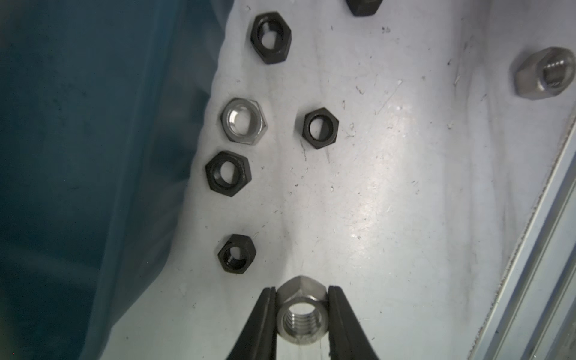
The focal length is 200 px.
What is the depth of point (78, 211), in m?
0.126
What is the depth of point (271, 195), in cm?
13.2
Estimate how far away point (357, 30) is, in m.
0.117
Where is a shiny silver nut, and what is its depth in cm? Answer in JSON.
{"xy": [241, 106], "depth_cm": 11.3}
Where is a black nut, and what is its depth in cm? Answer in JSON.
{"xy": [268, 21], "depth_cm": 10.7}
